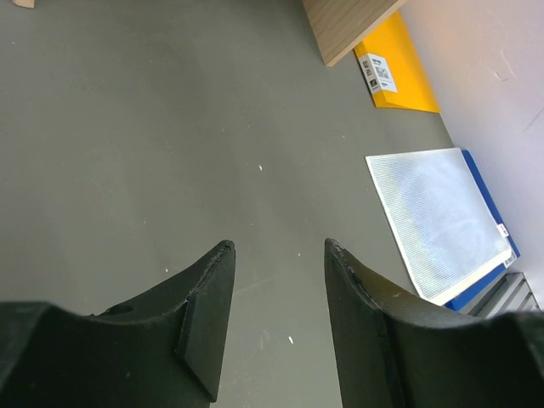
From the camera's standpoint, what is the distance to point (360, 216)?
0.455 m

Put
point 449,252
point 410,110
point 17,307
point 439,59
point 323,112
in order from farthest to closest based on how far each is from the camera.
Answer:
point 439,59 → point 410,110 → point 449,252 → point 323,112 → point 17,307

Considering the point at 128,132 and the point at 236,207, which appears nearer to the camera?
the point at 128,132

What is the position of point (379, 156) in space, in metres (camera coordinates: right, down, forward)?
(0.163, -0.075, 0.524)

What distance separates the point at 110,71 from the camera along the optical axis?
311 mm

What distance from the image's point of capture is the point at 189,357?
0.078m

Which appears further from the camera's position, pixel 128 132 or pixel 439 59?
pixel 439 59

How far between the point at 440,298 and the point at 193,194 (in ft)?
1.279

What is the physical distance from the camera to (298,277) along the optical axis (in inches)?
14.30

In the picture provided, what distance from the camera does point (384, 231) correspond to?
47.4cm

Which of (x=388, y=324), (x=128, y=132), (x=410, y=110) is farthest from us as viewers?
(x=410, y=110)

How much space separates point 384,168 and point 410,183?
6.3cm

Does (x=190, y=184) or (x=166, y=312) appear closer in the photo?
(x=166, y=312)

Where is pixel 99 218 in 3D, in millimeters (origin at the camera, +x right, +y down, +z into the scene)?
(-144, 11, 267)

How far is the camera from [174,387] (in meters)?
0.070

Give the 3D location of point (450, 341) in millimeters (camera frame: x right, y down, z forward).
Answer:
(24, 19, 45)

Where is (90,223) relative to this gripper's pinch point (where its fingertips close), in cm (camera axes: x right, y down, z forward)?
(-14.9, -0.4, 11.3)

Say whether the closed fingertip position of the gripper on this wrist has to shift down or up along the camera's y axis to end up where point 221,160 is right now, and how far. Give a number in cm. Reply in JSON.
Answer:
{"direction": "up", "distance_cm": 6.6}

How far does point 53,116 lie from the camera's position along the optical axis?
27.1 centimetres

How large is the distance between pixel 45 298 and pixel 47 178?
0.299 feet

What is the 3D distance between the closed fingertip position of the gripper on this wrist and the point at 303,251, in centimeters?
23.3

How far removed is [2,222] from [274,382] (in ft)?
0.845

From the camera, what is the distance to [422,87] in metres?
0.688

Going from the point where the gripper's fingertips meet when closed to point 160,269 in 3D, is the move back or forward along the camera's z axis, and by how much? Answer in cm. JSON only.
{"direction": "forward", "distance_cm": 13.3}

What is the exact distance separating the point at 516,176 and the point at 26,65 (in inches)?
31.67

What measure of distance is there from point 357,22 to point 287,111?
0.170m

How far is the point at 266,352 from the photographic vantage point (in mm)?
315
